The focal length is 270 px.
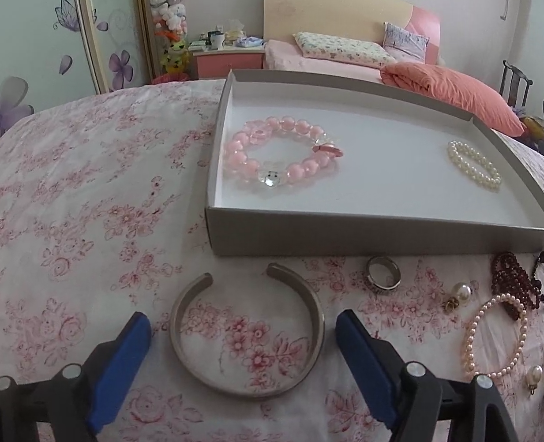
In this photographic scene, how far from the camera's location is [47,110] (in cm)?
29.5

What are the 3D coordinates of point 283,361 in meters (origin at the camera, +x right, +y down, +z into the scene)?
(0.006, 0.060, 0.104)

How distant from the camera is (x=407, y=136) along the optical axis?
0.811 ft

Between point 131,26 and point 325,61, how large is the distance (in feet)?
4.262

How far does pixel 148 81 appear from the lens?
175.1cm

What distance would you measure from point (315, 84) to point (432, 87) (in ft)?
3.237

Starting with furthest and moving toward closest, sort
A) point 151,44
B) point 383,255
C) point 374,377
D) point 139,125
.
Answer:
point 151,44 → point 139,125 → point 383,255 → point 374,377

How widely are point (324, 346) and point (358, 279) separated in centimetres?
4.2

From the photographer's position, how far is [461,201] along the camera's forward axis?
7.42 inches

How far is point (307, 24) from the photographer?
63.49 inches

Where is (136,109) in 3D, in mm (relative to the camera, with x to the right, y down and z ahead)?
(-147, -129, 258)

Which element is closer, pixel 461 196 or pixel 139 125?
pixel 461 196

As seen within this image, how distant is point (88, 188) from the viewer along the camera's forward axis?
0.169m

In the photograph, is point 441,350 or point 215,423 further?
point 441,350

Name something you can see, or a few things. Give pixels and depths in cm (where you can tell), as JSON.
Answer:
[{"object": "wide silver cuff bangle", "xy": [248, 391]}, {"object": "white pearl bracelet", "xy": [484, 179]}, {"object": "pink bead bracelet", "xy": [245, 166]}, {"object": "grey box", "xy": [378, 234], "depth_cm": 12.7}]

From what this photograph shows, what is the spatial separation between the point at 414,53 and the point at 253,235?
2.321 metres

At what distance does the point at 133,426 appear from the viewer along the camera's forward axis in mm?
76

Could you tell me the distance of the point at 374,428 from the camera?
0.085 metres
